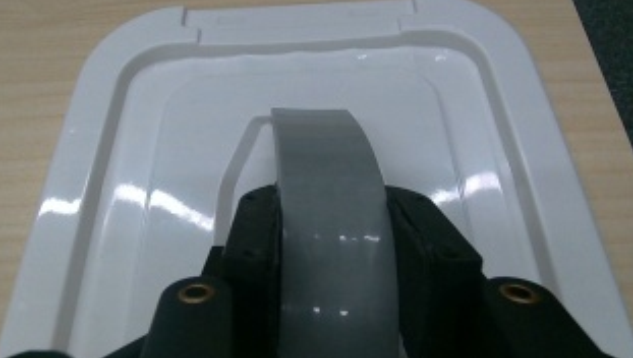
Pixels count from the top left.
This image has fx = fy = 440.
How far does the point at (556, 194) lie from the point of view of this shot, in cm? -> Approx. 14.7 centimeters.
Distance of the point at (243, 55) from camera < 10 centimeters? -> No.
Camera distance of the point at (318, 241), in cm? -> Approx. 8.7 centimeters.
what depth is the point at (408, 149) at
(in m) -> Approx. 0.158 meters.
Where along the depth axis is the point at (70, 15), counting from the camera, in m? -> Approx. 0.197 meters.
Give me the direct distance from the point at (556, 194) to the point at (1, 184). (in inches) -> Approx. 7.6 inches.
